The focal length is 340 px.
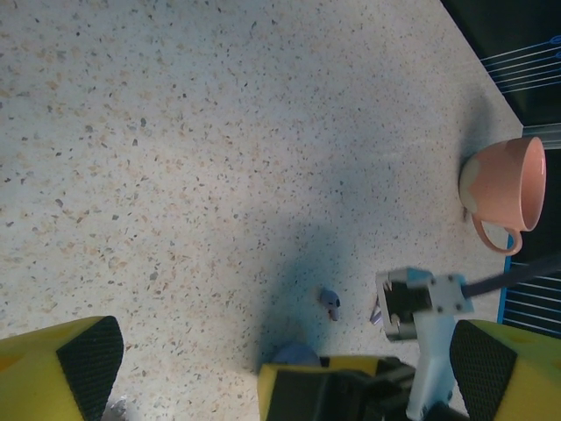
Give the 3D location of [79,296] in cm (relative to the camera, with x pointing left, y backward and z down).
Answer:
(9.9, -16.6, 4.3)

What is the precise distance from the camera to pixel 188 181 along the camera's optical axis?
0.201m

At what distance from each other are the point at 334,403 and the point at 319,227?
0.130m

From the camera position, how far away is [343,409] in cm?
18.6

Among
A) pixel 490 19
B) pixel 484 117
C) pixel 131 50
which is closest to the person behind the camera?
pixel 131 50

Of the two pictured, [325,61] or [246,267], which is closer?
[246,267]

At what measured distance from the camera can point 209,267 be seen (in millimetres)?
213

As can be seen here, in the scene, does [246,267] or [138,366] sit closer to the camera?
[138,366]

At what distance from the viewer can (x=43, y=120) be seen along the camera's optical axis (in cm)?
15.2

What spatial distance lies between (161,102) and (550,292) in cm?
73.5

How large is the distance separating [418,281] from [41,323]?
189 millimetres

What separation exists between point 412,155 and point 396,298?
0.739 feet

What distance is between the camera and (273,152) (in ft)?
0.794

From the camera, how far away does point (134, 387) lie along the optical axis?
0.186 metres

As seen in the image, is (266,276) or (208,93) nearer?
(208,93)

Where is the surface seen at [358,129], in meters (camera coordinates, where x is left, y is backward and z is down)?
(-0.070, -0.306, -0.072)

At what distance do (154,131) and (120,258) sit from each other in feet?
0.231

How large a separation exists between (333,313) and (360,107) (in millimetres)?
183

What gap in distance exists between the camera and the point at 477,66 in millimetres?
481

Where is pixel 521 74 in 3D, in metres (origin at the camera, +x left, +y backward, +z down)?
(-0.368, -0.514, -0.207)

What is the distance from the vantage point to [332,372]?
0.624 ft

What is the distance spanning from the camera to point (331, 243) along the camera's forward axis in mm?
290

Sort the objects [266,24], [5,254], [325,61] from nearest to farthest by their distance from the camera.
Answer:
[5,254] → [266,24] → [325,61]
